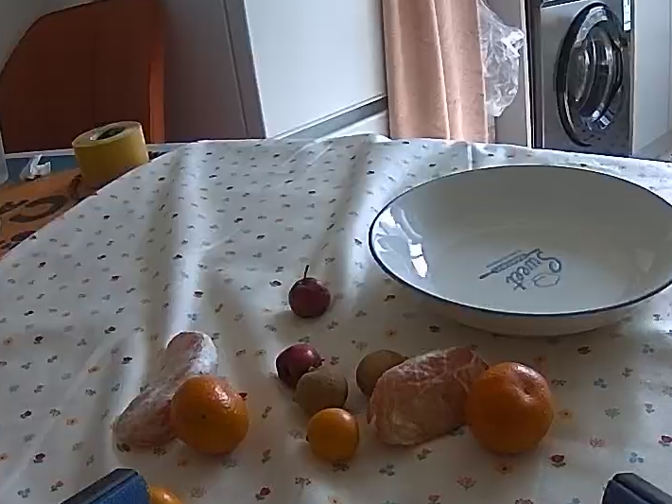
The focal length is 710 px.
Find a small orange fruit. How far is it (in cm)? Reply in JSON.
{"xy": [511, 414], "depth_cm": 30.8}
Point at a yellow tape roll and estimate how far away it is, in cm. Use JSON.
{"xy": [112, 149], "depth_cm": 69.7}
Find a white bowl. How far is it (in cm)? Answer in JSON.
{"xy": [511, 248], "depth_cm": 48.0}
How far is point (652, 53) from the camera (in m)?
2.232
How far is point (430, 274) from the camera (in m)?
0.456
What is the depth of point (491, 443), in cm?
31.5
